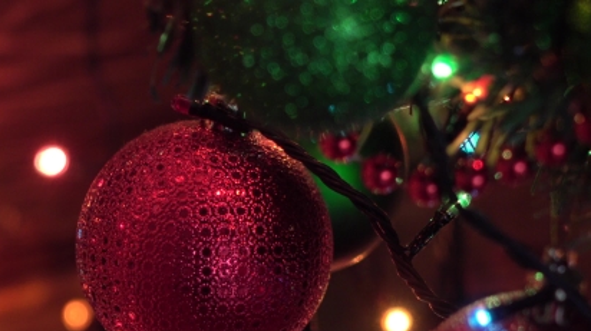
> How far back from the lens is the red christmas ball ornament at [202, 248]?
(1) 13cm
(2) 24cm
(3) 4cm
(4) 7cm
2
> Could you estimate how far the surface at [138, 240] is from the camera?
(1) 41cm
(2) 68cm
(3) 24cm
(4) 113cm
3
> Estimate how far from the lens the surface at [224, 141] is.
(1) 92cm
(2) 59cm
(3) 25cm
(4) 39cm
3
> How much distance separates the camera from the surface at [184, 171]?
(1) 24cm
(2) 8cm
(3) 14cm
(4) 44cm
1
